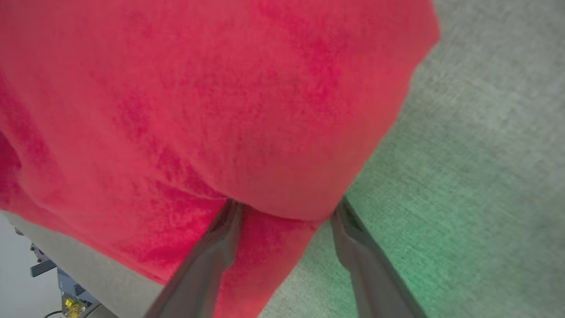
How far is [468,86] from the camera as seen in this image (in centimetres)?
7.0

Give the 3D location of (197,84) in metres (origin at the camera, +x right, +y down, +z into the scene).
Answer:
(-0.033, -0.029, 0.088)

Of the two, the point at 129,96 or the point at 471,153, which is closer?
the point at 471,153

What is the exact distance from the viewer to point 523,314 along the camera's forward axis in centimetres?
8.0

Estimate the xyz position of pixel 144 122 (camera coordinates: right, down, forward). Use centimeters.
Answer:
(-6.1, -1.6, 9.9)

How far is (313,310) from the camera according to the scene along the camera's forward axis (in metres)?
0.10

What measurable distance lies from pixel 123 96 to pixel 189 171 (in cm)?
4.4

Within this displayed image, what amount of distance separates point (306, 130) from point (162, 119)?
6.2cm

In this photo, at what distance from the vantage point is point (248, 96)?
3.32 inches

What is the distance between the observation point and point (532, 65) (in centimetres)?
6.5

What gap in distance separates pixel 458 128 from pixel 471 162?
0.040ft

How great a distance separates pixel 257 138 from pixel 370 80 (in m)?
0.04

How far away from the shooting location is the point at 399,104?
0.246 feet

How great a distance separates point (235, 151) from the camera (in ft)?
0.29

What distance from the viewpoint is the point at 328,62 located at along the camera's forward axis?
0.07 meters

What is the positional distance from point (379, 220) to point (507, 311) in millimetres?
60

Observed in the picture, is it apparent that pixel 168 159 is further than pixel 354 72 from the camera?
Yes

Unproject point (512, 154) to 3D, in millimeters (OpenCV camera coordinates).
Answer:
(74, -2, 71)

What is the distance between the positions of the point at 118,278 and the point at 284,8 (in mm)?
184

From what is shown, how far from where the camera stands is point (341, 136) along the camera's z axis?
8.0 cm
